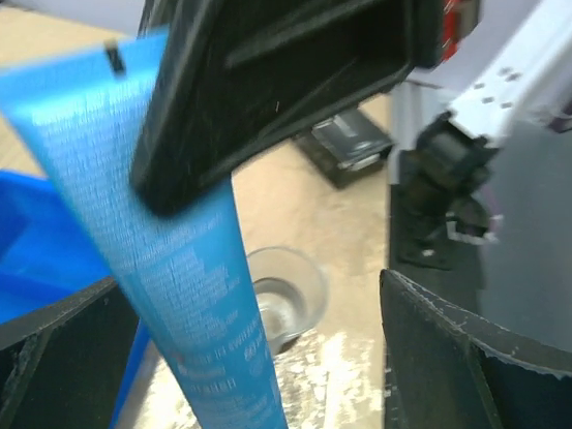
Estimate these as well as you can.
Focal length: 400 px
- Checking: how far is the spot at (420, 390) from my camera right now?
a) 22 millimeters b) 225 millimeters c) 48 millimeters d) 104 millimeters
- d
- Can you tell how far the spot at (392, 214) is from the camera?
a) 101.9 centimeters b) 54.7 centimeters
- b
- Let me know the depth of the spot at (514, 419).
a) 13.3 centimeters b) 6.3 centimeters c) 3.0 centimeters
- b
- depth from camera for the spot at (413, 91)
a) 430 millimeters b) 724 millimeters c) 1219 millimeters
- b
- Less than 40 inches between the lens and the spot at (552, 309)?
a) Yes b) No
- a
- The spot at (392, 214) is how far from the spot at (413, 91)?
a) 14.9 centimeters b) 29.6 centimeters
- b
